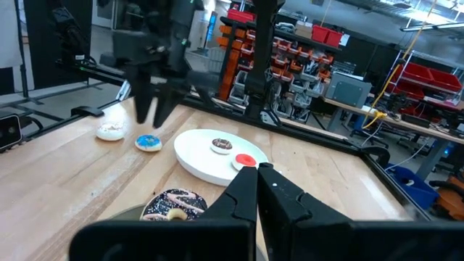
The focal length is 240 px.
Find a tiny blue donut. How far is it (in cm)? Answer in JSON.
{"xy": [148, 144], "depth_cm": 43.9}
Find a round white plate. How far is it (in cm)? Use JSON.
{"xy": [208, 164], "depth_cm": 43.6}
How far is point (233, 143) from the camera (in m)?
0.530
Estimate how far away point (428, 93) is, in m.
3.493
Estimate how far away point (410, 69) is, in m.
3.498
